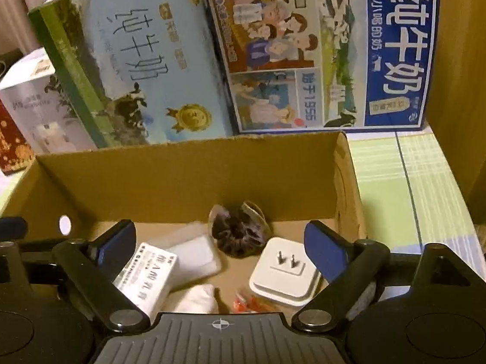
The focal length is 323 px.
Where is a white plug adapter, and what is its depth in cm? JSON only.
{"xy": [285, 269], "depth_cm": 28.2}
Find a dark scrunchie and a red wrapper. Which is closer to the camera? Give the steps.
Dark scrunchie: at (238, 231), depth ≈ 32.1 cm
Red wrapper: at (249, 304), depth ≈ 28.6 cm
Depths: 28.6 < 32.1
Answer: red wrapper
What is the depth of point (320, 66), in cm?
38.2
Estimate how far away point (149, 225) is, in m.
0.392
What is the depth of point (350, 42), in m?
0.351
